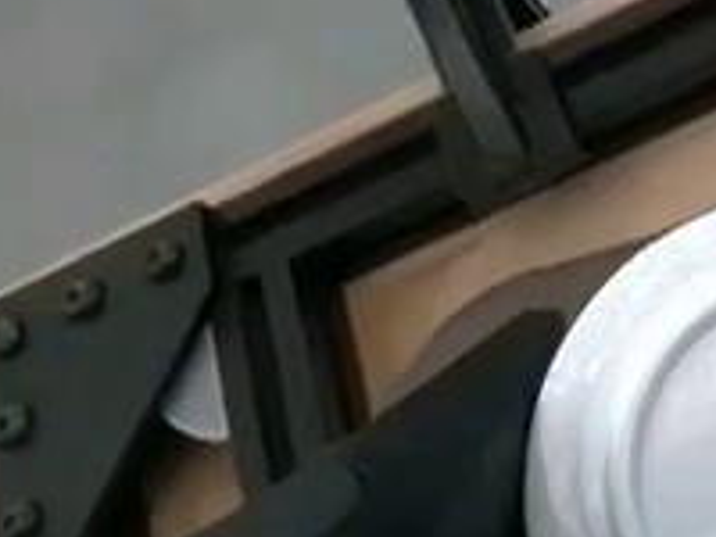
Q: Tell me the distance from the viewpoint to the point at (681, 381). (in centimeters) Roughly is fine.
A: Estimated at 8 centimeters.
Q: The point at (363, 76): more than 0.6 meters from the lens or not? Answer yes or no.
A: yes
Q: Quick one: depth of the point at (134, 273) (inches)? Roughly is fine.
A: 10 inches or so.
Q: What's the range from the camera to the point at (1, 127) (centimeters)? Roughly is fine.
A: I'd estimate 169 centimeters.
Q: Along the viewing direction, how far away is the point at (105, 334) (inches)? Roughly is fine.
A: It's roughly 10 inches from the lens.
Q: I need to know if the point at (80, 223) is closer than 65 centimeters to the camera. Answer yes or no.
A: no
